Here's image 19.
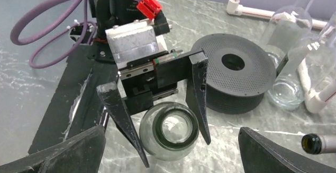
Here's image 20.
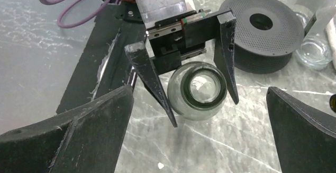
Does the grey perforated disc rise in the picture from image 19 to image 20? Yes
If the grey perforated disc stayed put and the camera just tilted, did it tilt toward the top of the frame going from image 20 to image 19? Yes
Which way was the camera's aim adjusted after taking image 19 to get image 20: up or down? Down
